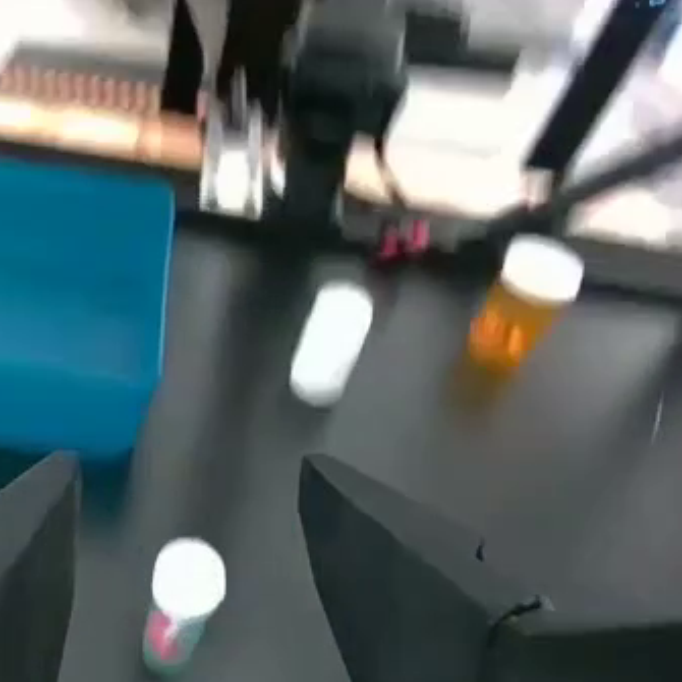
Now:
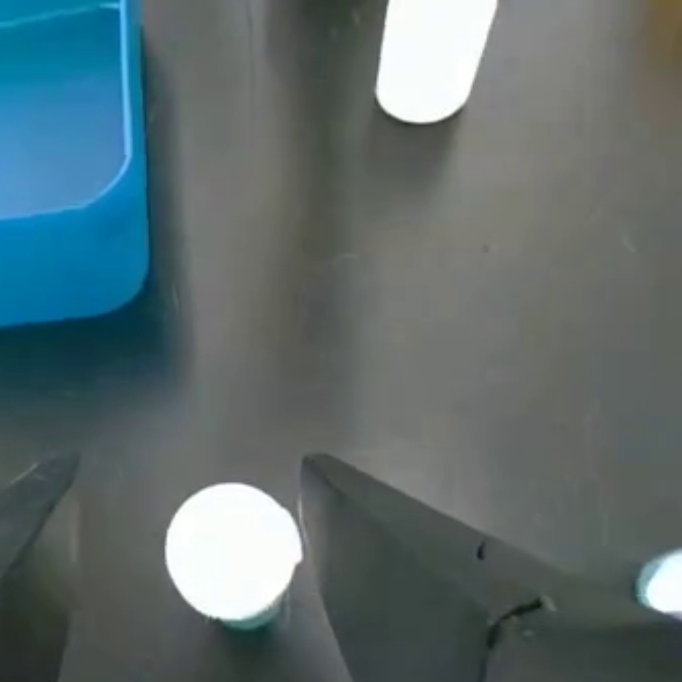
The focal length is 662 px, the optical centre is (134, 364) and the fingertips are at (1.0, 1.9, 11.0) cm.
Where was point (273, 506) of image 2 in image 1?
[217, 560]
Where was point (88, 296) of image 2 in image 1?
[97, 439]
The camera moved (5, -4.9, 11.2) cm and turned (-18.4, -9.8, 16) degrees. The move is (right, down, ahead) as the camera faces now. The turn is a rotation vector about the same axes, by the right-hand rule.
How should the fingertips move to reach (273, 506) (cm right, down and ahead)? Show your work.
Same point in image 1: (217, 560)
Lens distortion: small
Without the rotation = (217, 560) rotated by (18.4, 9.8, -16) degrees = (352, 301)
Parallax in y = 301 - 506 = -205 px
Pixels from centre = 301 - 364 = -63 px
Depth = (focal length × move down - pixels from centre × move ahead) / parallax = (662 × (-4.9) - (-63) × 11.2) / (-205) = (-3243.8 - (-705.6)) / (-205) = -2538.2 / (-205) = 12.4 cm
Right of the camera = (x - centre x) × depth / focal length = (273 - 134) × 12.4 / 662 = 2.6 cm
Down from the camera = (y - centre y) × depth / focal length = (506 - 364) × 12.4 / 662 = 2.7 cm
From the fingertips = (right, down, depth) - fingertips = (2.6, 2.7, 12.4) - (1.0, 1.9, 11.0) = (1.6, 0.8, 1.4) cm
Would closing now pinch that exact spot? maybe
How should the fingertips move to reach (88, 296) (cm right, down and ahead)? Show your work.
Same point in image 1: (97, 439)
Lens distortion: small
Without the rotation = (97, 439) rotated by (18.4, 9.8, -16) degrees = (203, 217)
Parallax in x = 203 - 88 = 115 px
Pixels from centre = 203 - 134 = 69 px
Depth = (focal length × move right - pixels from centre × move ahead) / parallax = (662 × 5 - 69 × 11.2) / 115 = (3310 - 772.8) / 115 = 2537.2 / 115 = 22.1 cm
Right of the camera = (x - centre x) × depth / focal length = (88 - 134) × 22.1 / 662 = -1.5 cm
Down from the camera = (y - centre y) × depth / focal length = (296 - 364) × 22.1 / 662 = -2.3 cm
From the fingertips = (right, down, depth) - fingertips = (-1.5, -2.3, 22.1) - (1.0, 1.9, 11.0) = (-2.5, -4.2, 11.1) cm
Would closing now pinch that exact spot? no
